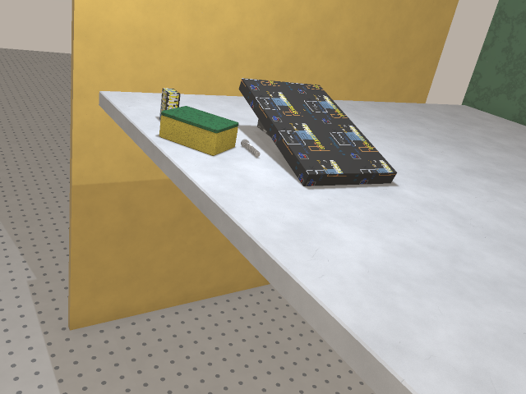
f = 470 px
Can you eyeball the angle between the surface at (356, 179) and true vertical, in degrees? 16
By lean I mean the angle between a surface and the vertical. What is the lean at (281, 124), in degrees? 74
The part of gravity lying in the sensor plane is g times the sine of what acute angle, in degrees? 66
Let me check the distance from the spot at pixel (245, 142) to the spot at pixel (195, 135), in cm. 9
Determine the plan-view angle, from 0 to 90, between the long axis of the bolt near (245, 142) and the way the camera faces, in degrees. 31
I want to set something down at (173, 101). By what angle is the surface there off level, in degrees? 90
